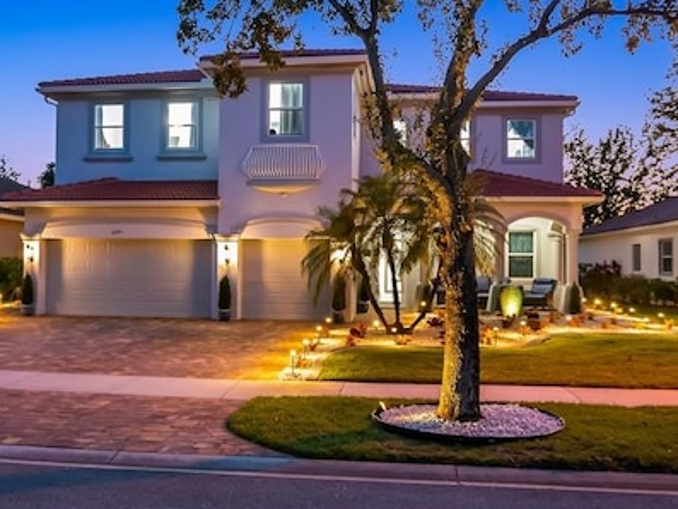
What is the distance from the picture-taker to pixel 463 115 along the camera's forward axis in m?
8.52

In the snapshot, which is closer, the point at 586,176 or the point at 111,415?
the point at 111,415

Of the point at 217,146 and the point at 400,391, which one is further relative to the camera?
the point at 217,146

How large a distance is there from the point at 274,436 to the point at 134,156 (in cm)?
1612

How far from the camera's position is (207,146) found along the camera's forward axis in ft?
71.8

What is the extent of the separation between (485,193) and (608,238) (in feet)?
55.6

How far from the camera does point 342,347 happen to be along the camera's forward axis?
14.7m

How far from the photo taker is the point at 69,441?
7.74m

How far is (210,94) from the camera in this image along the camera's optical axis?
21.6 m

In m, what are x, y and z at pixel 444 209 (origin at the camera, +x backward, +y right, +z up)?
(-8.51, 1.18, 0.51)

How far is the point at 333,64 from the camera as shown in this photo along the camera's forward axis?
63.8 ft

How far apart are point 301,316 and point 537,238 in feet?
32.9

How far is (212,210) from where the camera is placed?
66.6 ft

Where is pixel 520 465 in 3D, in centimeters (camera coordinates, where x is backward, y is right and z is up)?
(-709, 166, -194)

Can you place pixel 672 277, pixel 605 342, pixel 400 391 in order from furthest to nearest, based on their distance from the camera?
1. pixel 672 277
2. pixel 605 342
3. pixel 400 391

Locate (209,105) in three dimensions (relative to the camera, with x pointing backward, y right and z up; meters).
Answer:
(-21.73, -3.79, 4.36)

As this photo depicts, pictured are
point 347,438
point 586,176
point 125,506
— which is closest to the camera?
point 125,506

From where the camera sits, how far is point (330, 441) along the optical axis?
768cm

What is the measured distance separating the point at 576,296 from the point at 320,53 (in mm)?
9401

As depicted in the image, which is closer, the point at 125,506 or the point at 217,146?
the point at 125,506

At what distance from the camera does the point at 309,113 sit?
19.8 metres

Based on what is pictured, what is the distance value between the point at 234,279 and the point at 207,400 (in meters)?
10.6

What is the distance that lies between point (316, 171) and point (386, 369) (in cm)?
879
